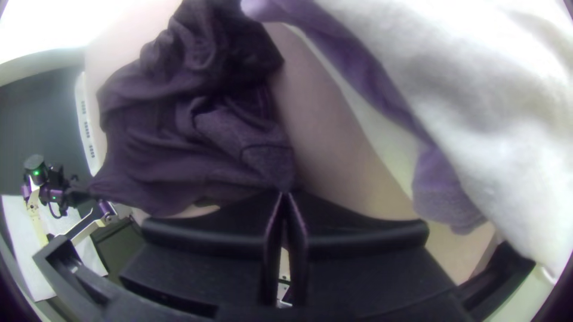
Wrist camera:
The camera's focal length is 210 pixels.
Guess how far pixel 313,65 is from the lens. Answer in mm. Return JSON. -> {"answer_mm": 185}
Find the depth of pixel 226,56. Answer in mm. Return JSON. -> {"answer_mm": 164}
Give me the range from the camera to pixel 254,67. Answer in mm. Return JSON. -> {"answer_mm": 175}
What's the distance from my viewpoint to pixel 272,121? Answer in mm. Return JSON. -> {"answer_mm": 212}
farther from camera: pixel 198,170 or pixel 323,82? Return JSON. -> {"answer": "pixel 198,170"}
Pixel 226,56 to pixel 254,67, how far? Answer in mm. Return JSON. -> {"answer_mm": 27}
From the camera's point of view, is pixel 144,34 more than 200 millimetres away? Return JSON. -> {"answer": true}
